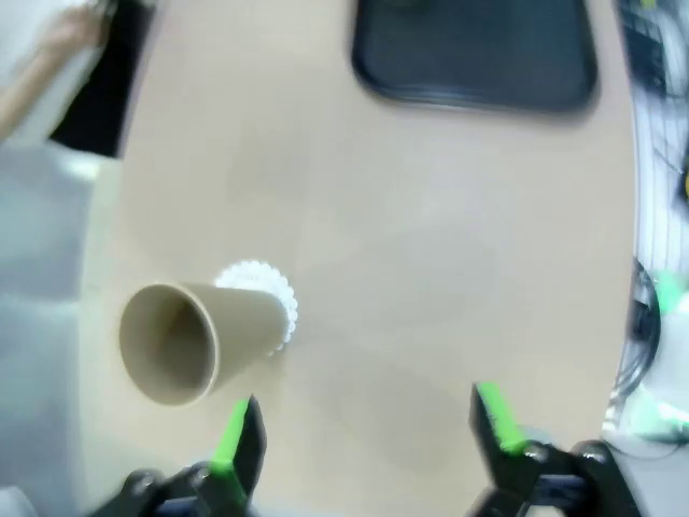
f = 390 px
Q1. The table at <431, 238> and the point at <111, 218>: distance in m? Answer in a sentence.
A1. The Euclidean distance from the table at <431, 238> to the point at <111, 218> measures 0.378 m.

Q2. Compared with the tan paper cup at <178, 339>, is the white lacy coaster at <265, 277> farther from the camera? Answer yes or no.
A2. yes

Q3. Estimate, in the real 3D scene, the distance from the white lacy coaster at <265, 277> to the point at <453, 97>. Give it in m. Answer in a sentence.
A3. Taking depth into account, the white lacy coaster at <265, 277> and the point at <453, 97> are 0.258 m apart.

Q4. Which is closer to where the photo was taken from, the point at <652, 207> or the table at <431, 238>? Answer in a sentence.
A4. Out of the point at <652, 207> and the table at <431, 238>, closest to the camera is the table at <431, 238>.

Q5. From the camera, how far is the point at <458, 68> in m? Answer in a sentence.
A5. The depth of the point at <458, 68> is 0.350 m.

